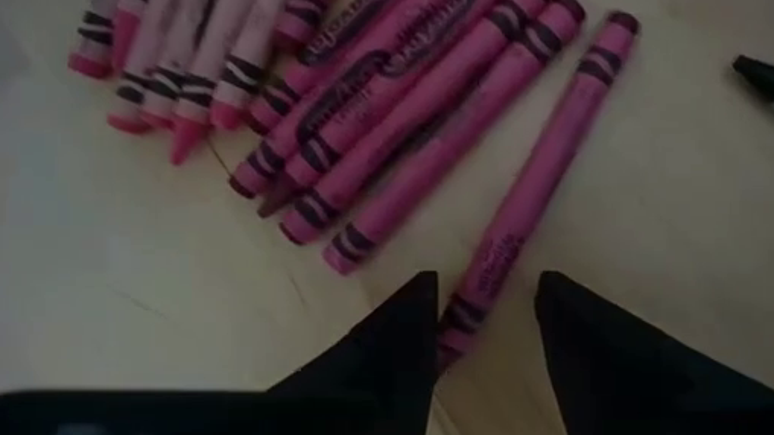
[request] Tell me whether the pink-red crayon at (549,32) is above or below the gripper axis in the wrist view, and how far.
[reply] up 5.5 cm
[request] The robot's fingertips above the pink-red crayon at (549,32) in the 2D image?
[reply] no
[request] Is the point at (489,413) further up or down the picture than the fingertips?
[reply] down
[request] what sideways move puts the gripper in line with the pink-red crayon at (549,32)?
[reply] right 1.0 cm
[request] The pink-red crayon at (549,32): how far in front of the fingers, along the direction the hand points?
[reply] 1.1 cm
